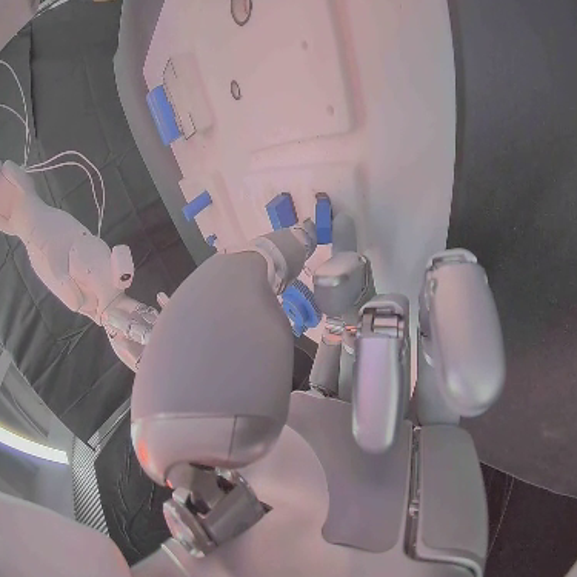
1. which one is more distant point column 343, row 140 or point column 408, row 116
point column 343, row 140
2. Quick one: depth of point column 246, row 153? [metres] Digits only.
0.168
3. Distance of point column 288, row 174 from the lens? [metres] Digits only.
0.140
